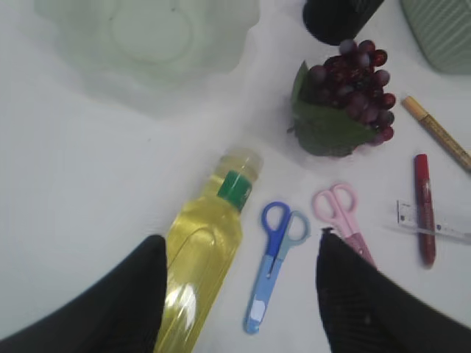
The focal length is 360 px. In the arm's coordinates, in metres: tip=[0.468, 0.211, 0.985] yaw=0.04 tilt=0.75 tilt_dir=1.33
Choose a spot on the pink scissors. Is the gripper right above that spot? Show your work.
Pink scissors: at (342, 216)
Spot straight below the gripper: (183, 280)
Gap right in the image: about 0.167 m
Gap up in the image: about 0.068 m
Image right, in the arm's axes = (cos(yaw), sin(yaw)) = (cos(0.04), sin(0.04)) = (0.999, 0.040)
Image up, in the arm's axes = (-sin(yaw), cos(yaw)) = (-0.040, 0.999)
Move = gap right * image right + gap up * image up = 0.167 * (0.999, 0.040) + 0.068 * (-0.040, 0.999) = (0.164, 0.075) m
Goal = tip + move = (0.468, 0.211) + (0.164, 0.075) = (0.632, 0.286) m
Length of the move = sqrt(0.164^2 + 0.075^2) = 0.180 m
Lined up (within 0.02 m)? 0.180 >= 0.02, so no
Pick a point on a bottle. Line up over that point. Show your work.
Bottle: at (202, 257)
Spot straight below the gripper: (183, 280)
Gap right in the image: about 0.014 m
Gap up in the image: about 0.016 m
Image right, in the arm's axes = (cos(yaw), sin(yaw)) = (cos(0.04), sin(0.04)) = (0.999, 0.040)
Image up, in the arm's axes = (-sin(yaw), cos(yaw)) = (-0.040, 0.999)
Move = gap right * image right + gap up * image up = 0.014 * (0.999, 0.040) + 0.016 * (-0.040, 0.999) = (0.013, 0.017) m
Goal = tip + move = (0.468, 0.211) + (0.013, 0.017) = (0.481, 0.228) m
Length of the move = sqrt(0.013^2 + 0.017^2) = 0.021 m
Already lined up (within 0.02 m)? 0.021 >= 0.02, so no
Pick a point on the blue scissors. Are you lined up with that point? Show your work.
Blue scissors: at (272, 257)
Spot straight below the gripper: (183, 280)
Gap right in the image: about 0.089 m
Gap up in the image: about 0.023 m
Image right, in the arm's axes = (cos(yaw), sin(yaw)) = (cos(0.04), sin(0.04)) = (0.999, 0.040)
Image up, in the arm's axes = (-sin(yaw), cos(yaw)) = (-0.040, 0.999)
Move = gap right * image right + gap up * image up = 0.089 * (0.999, 0.040) + 0.023 * (-0.040, 0.999) = (0.088, 0.027) m
Goal = tip + move = (0.468, 0.211) + (0.088, 0.027) = (0.556, 0.238) m
Length of the move = sqrt(0.088^2 + 0.027^2) = 0.092 m
Lined up (within 0.02 m)? 0.092 >= 0.02, so no
